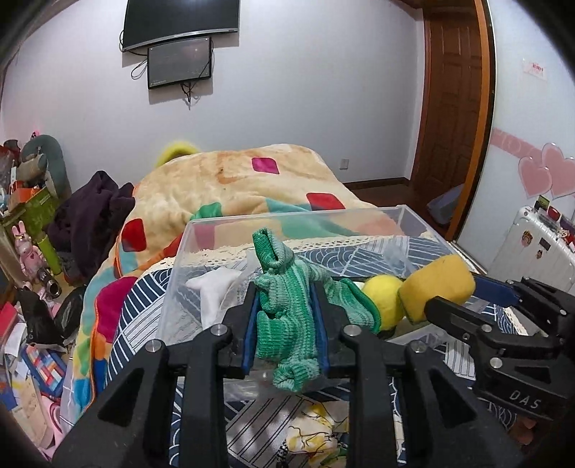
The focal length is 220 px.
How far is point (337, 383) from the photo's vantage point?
0.470 ft

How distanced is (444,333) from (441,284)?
5.0cm

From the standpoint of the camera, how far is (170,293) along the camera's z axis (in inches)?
5.13

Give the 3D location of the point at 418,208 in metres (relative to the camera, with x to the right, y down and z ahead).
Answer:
(1.151, -0.214, 1.712)

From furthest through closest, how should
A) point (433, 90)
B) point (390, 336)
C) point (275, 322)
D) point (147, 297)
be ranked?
point (433, 90) > point (147, 297) > point (390, 336) > point (275, 322)

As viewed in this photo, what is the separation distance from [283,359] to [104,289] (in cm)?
46.2

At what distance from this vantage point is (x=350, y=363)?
64 millimetres

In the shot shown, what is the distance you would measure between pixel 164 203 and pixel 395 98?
6.577 ft

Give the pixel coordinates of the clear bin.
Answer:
[288, 219]

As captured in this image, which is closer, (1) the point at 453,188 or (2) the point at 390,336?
(2) the point at 390,336

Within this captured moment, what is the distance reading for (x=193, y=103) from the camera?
43.40 inches

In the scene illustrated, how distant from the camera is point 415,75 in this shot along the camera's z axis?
1.458 m

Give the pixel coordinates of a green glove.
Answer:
(284, 316)

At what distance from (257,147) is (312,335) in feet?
4.916

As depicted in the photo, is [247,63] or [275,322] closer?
[275,322]

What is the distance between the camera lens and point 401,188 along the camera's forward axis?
2037mm

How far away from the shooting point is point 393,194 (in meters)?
1.908

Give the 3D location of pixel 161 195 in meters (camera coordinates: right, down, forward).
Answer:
(-0.367, -0.109, 0.561)

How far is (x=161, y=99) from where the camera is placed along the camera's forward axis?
100.3 centimetres

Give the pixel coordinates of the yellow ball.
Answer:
(382, 291)
